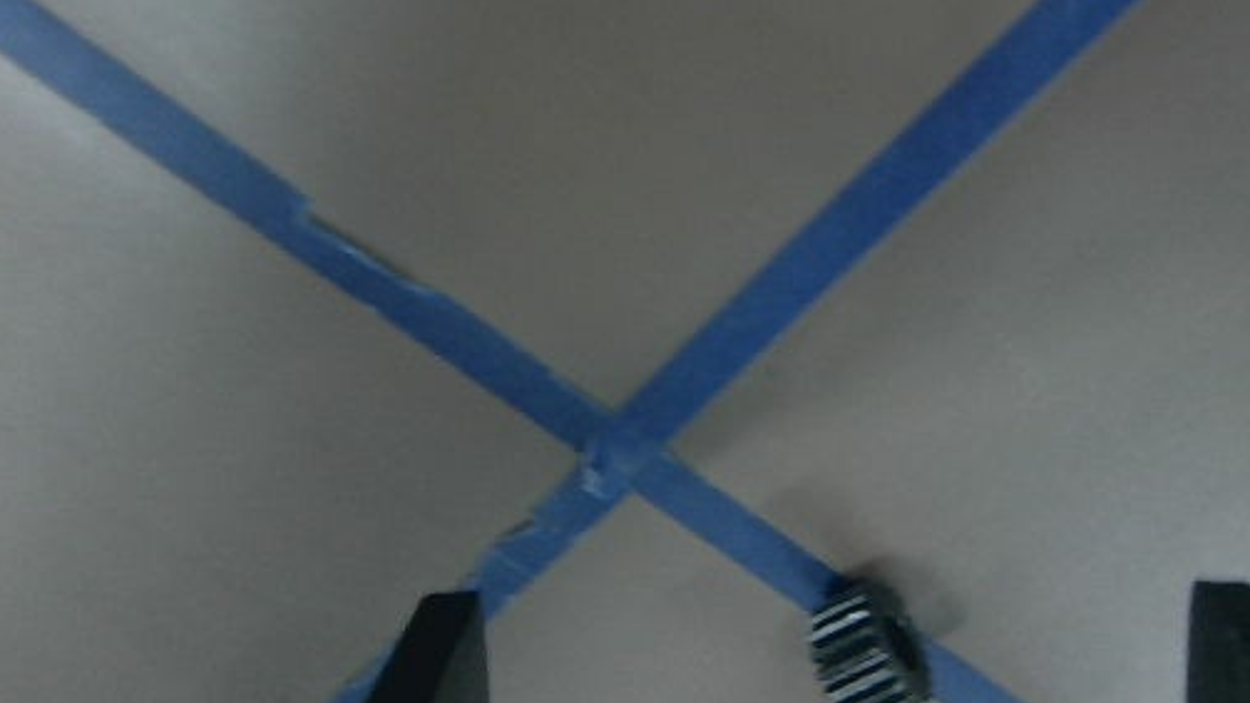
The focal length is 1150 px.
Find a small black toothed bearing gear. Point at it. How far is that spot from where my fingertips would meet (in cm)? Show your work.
Where the fingertips would meet: at (828, 610), depth ≈ 16.0 cm
Small black toothed bearing gear: at (868, 654), depth ≈ 18.8 cm
Forward = object depth - fingertip depth = 18.8 - 16.0 = 2.8 cm
Right of the fingertips ≈ 0.8 cm
Down from the fingertips ≈ 1.7 cm
Total distance = √(forward² + right² + down²) = √(2.8² + 0.8² + 1.7²) = 3.4 cm
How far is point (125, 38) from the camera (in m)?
0.148
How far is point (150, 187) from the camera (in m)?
0.157
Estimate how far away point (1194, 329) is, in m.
0.165
